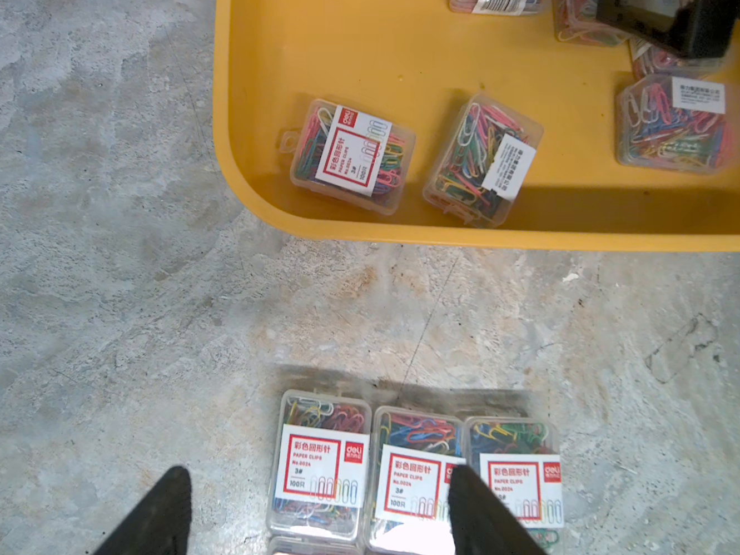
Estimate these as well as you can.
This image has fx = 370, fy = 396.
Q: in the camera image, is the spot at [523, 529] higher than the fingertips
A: No
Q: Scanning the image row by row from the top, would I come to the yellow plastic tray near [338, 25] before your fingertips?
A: Yes
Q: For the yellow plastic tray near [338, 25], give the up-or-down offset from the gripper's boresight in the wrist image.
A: Up: 11.2 cm
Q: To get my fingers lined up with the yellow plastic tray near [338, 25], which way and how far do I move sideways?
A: Right: 1.4 cm
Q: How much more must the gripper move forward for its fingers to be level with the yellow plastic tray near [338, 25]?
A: About 25.2 cm
